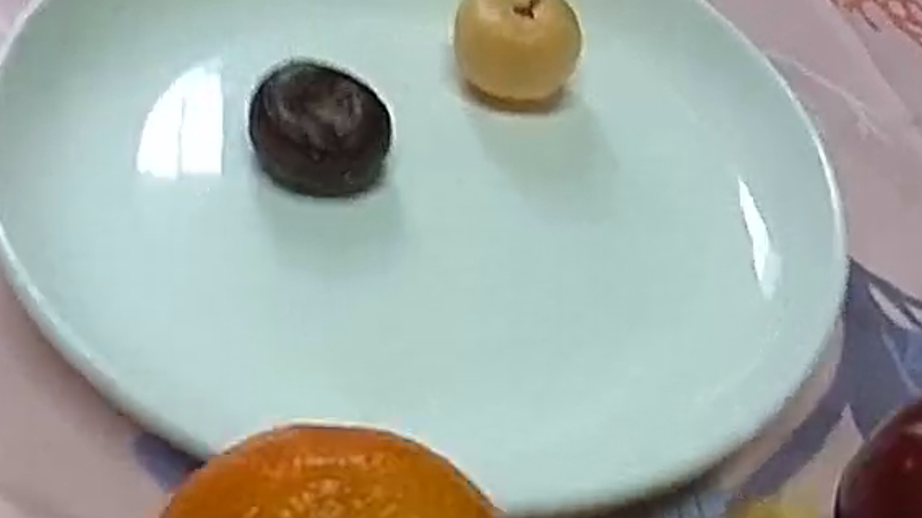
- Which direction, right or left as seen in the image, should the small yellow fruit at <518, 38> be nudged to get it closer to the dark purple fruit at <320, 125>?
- Left
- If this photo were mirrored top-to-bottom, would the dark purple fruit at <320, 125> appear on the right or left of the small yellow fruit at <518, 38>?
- Left
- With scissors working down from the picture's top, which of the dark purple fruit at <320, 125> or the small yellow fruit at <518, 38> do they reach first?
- The small yellow fruit
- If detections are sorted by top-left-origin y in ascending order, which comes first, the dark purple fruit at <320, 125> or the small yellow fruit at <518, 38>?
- The small yellow fruit
